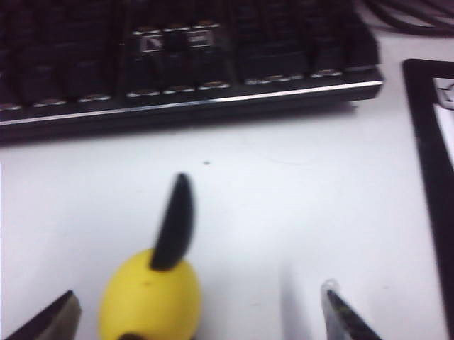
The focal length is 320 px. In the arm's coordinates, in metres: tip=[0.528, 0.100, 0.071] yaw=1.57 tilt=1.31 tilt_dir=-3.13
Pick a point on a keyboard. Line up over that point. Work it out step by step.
Keyboard: at (87, 65)
Where the gripper would land: (200, 294)
Error right in the picture ~ -0.067 m
Error up in the picture ~ 0.116 m
Picture right, in the arm's axes = (cos(yaw), sin(yaw)) = (cos(1.57), sin(1.57)) = (0.001, 1.000)
Picture up, in the arm's axes = (-sin(yaw), cos(yaw)) = (-1.000, 0.001)
Move = error right * picture right + error up * picture up = -0.067 * (0.001, 1.000) + 0.116 * (-1.000, 0.001) = (-0.116, -0.067) m
Target = tip + move = (0.528, 0.100) + (-0.116, -0.067) = (0.412, 0.033) m
Length of the move = sqrt((-0.116)**2 + (-0.067)**2) = 0.134 m
Lined up before moving (within 0.02 m)? 0.134 >= 0.02, so no
